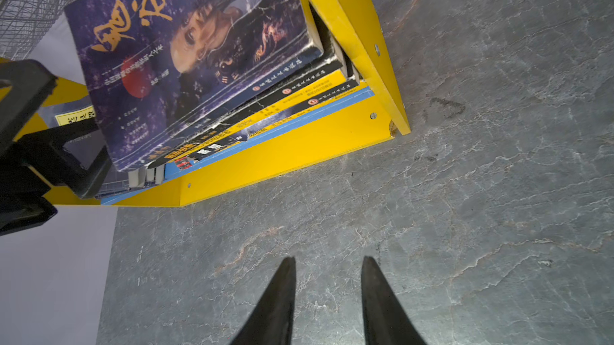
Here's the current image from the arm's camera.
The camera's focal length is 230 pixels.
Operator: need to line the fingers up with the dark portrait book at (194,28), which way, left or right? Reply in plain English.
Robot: The dark portrait book at (194,28) lies to the gripper's left.
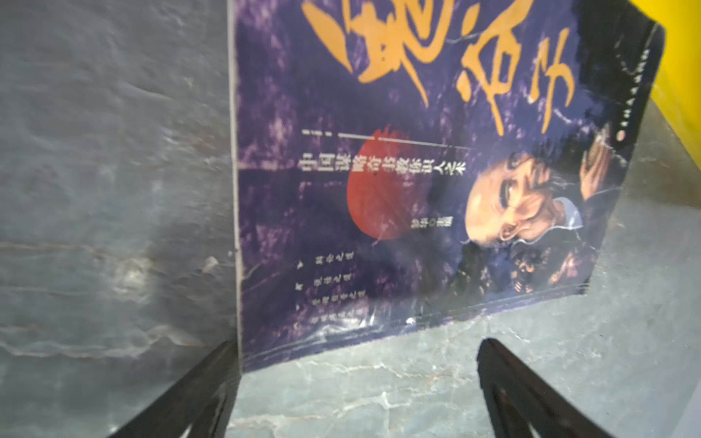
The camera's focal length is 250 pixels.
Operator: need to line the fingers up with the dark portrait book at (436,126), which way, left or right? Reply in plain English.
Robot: The dark portrait book at (436,126) lies to the gripper's right.
